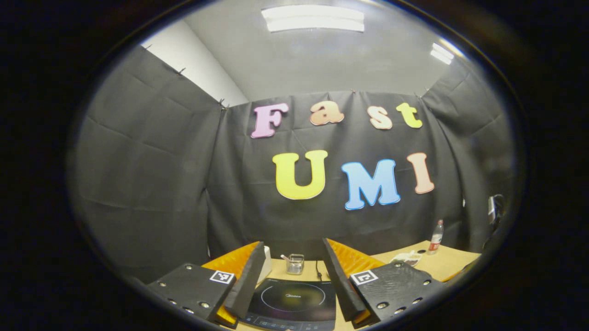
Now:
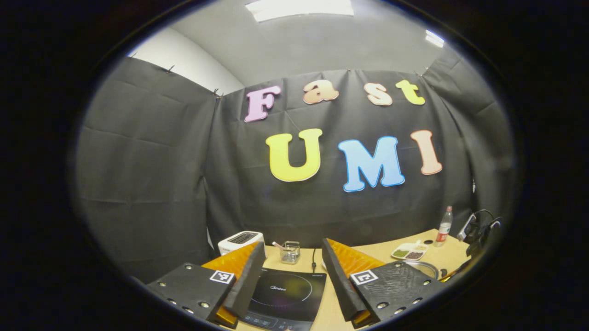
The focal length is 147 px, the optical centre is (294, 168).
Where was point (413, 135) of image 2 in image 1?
[409, 157]
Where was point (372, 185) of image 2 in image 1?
[371, 203]
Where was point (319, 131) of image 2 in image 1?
[325, 153]
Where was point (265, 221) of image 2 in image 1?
[268, 236]
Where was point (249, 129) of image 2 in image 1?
[255, 145]
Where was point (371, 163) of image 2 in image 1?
[370, 184]
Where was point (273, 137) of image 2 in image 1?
[280, 156]
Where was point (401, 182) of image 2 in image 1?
[396, 201]
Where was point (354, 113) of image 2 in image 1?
[357, 136]
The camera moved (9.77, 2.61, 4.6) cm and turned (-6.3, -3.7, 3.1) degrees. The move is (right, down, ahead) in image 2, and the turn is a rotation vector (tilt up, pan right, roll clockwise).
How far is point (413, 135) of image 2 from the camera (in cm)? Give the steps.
Match in image 1: (409, 157)
Lens distortion: too large to triangulate
Depth by eye ≈ 71.3 cm
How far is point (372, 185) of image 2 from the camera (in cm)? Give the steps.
Match in image 1: (371, 203)
Lens distortion: too large to triangulate
Depth by eye ≈ 75.4 cm
